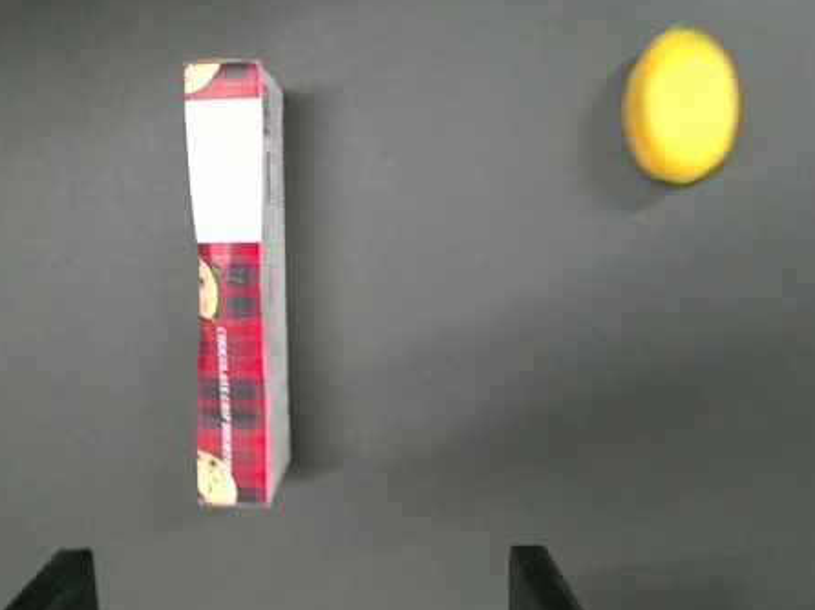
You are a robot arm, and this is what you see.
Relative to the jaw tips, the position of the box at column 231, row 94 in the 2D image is higher.
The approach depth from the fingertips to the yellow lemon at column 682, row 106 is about 23.6 cm.
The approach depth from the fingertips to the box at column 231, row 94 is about 21.9 cm.
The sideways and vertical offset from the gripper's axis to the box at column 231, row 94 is 4.6 cm left and 13.3 cm up.
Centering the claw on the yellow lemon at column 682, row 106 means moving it 19.1 cm right and 13.0 cm up.
